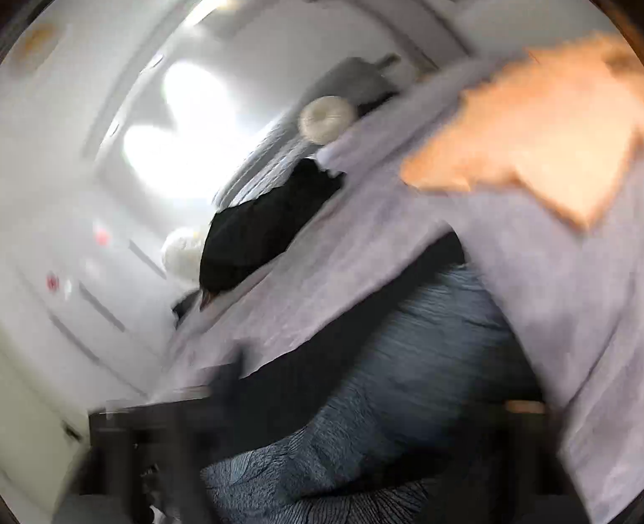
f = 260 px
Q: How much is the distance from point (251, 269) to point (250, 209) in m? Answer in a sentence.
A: The real-world distance between point (251, 269) and point (250, 209) is approximately 0.14m.
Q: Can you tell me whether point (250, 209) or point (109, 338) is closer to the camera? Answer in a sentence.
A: Of point (250, 209) and point (109, 338), the lower depth value goes to point (250, 209).
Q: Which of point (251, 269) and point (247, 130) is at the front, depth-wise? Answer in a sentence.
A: Comparing point (251, 269) with point (247, 130), the nearer to the camera is point (251, 269).
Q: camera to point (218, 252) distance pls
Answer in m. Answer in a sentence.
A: The image puts point (218, 252) at a depth of 0.61m.
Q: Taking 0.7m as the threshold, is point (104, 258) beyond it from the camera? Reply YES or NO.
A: YES
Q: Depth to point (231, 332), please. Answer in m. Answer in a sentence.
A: Seen from the camera, point (231, 332) lies at a depth of 0.45m.
